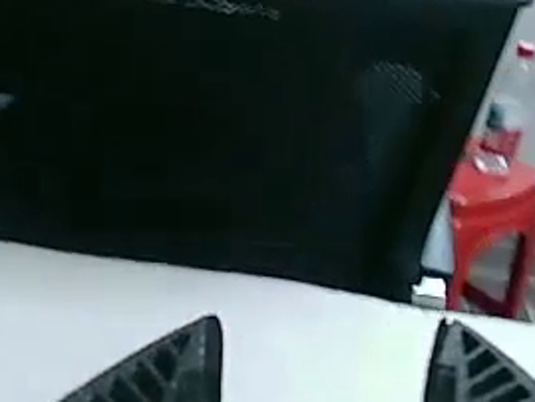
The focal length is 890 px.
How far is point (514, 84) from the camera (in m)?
1.39
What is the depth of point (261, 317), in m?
0.48
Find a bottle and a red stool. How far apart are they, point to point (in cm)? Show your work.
Bottle: at (512, 98), depth ~ 139.8 cm
Red stool: at (490, 207), depth ~ 142.0 cm
Gap in the image plane ~ 17.3 cm
Depth gap = 142.0 - 139.8 = 2.2 cm
Total distance = sqrt(gap in the image plane**2 + depth gap**2) = sqrt(17.3**2 + 2.2**2) = 17.4 cm
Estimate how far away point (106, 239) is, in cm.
69.9
